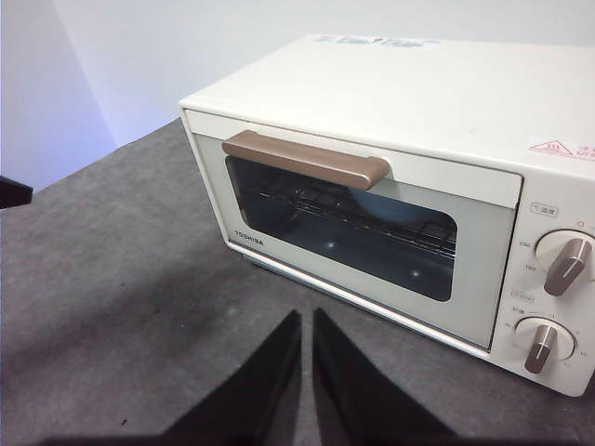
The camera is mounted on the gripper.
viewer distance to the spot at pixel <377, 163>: 27.3 centimeters
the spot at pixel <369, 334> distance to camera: 39.6 centimeters
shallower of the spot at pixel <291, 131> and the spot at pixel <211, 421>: The spot at pixel <211, 421>
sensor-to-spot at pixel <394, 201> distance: 29.9 centimeters
